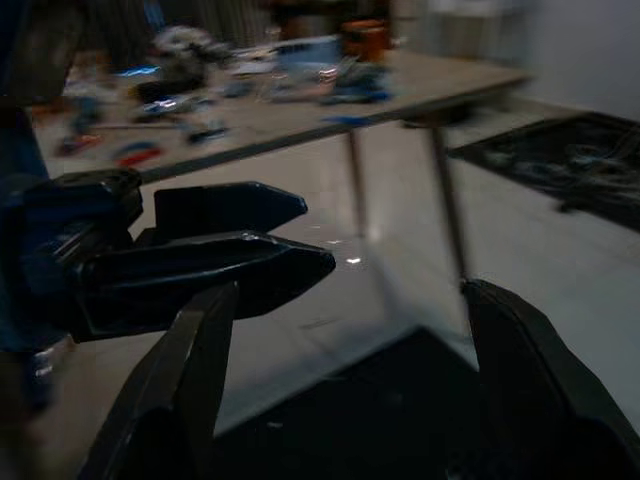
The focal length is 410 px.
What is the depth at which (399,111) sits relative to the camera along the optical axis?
2.195ft

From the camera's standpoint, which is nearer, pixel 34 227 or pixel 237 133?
pixel 34 227

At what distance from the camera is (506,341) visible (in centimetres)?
8.5

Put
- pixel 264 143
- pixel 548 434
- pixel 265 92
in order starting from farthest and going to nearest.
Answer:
pixel 265 92, pixel 264 143, pixel 548 434

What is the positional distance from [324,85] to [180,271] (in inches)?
28.71

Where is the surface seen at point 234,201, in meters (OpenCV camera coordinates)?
(-0.042, -0.016, 0.197)

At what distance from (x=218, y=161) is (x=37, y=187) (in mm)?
451

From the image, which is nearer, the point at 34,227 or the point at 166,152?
the point at 34,227

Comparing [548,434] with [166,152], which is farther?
[166,152]

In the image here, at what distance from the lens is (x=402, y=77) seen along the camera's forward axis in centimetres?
82.1

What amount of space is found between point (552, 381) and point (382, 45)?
937 millimetres

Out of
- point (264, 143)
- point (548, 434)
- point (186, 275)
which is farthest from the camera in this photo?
point (264, 143)

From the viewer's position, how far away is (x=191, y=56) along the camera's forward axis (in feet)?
3.046

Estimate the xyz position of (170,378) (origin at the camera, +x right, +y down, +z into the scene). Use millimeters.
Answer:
(-26, 25, 70)

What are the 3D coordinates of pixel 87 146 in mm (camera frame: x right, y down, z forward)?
(-377, -142, 654)

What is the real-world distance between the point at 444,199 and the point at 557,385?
33.75 inches

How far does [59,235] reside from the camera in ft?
0.439

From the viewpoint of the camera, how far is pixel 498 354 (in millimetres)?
88

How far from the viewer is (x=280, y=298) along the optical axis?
0.132 meters

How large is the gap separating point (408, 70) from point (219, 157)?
0.490 metres

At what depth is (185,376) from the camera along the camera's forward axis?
2.86 inches

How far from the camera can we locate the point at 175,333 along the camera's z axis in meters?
0.080
